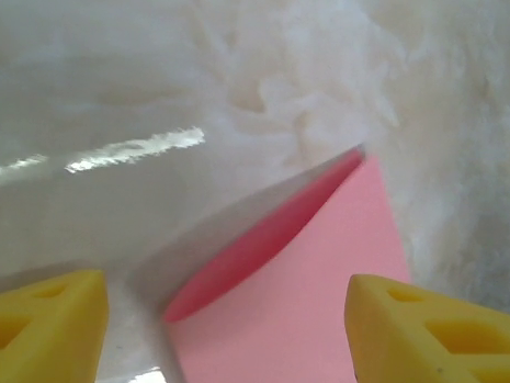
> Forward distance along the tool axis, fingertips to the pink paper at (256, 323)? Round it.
2 cm
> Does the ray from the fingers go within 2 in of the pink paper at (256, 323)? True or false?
true
